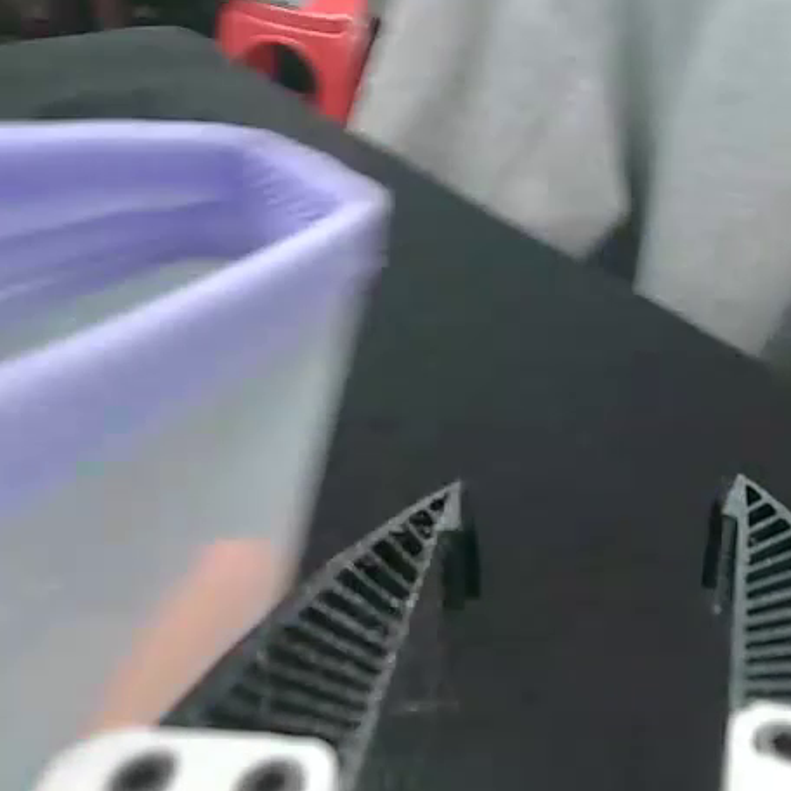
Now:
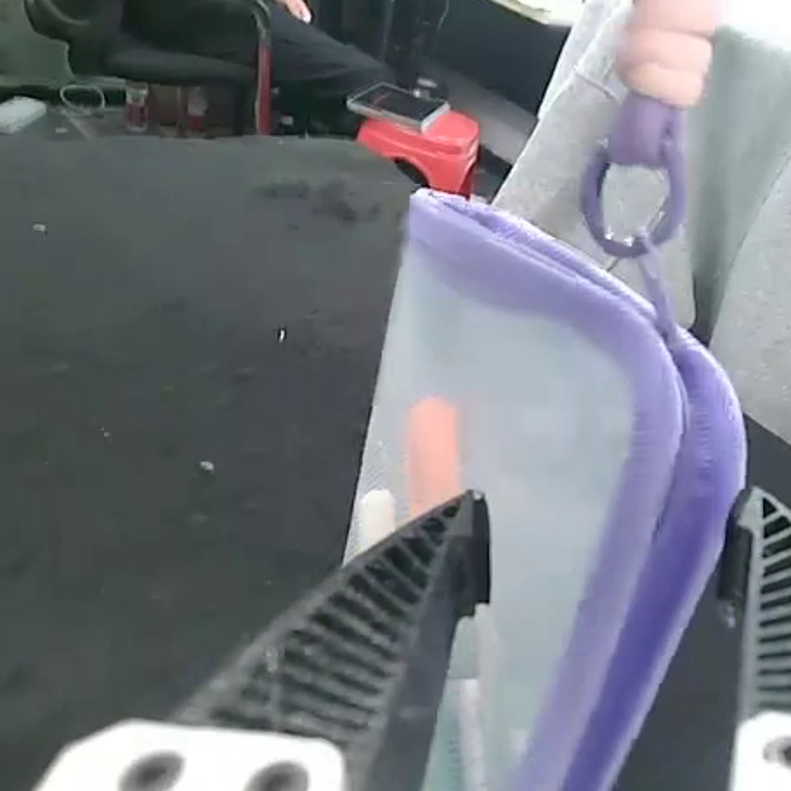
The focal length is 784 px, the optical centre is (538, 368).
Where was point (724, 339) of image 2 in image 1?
[663, 227]
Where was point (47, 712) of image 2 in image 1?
out of view
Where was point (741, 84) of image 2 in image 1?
out of view
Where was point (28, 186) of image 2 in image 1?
out of view
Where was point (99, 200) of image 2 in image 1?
out of view
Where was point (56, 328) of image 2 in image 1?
out of view
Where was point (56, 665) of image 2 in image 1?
out of view
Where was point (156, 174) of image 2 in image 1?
out of view
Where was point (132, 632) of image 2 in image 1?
out of view
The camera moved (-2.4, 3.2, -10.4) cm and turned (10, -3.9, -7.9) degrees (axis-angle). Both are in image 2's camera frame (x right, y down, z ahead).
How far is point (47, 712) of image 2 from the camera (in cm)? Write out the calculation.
In image 1: out of view, so can't triangulate
Depth ≈ 27.8 cm
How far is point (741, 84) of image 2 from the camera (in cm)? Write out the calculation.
In image 1: out of view, so can't triangulate
Depth ≈ 61.1 cm
